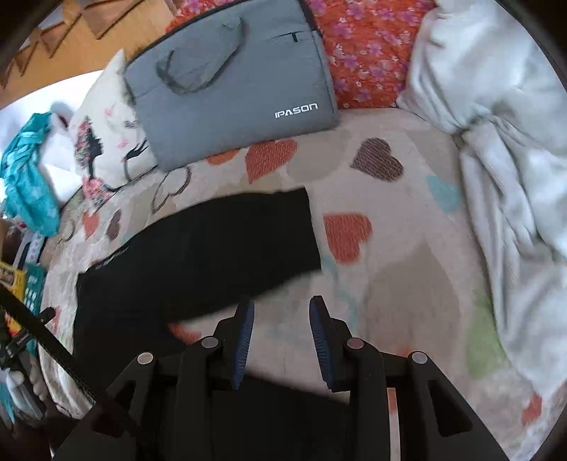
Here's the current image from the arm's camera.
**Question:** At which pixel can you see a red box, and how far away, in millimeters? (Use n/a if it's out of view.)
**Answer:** n/a

